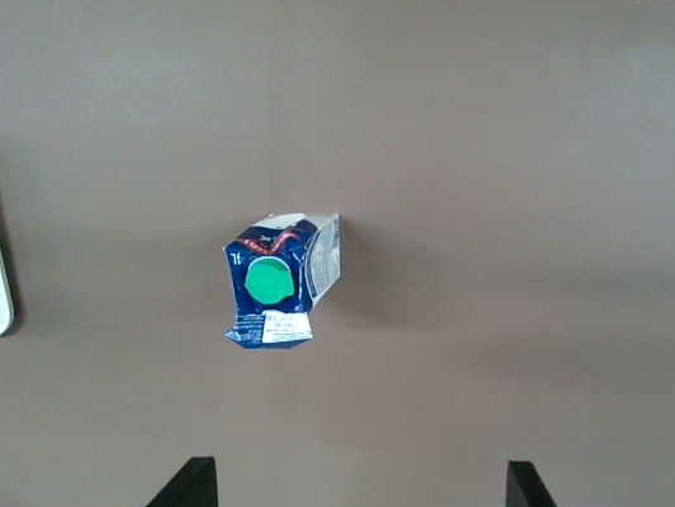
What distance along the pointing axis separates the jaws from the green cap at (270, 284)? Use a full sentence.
The forward distance from the fingertips along the tool axis to the green cap at (270, 284) is 19.2 cm.

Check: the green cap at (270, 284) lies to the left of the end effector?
Yes

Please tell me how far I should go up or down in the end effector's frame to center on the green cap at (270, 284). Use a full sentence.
For the arm to point straight at the green cap at (270, 284), its up/down shift in the gripper's frame is 4.4 cm up.

